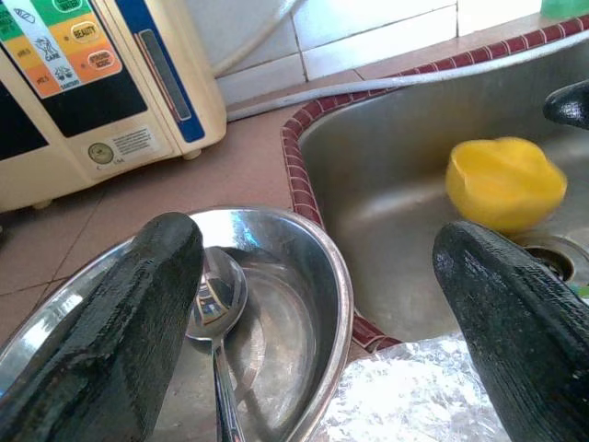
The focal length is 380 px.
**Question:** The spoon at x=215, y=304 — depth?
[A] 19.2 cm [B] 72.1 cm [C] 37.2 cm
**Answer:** A

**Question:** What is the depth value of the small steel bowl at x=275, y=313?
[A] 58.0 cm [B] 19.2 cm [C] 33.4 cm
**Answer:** B

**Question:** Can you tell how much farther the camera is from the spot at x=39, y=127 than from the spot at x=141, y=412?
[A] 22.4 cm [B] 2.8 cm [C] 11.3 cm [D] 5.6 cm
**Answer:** A

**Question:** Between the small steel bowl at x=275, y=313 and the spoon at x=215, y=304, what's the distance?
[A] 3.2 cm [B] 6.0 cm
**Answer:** A

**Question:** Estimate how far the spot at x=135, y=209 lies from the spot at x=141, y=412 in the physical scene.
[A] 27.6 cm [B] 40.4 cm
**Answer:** A

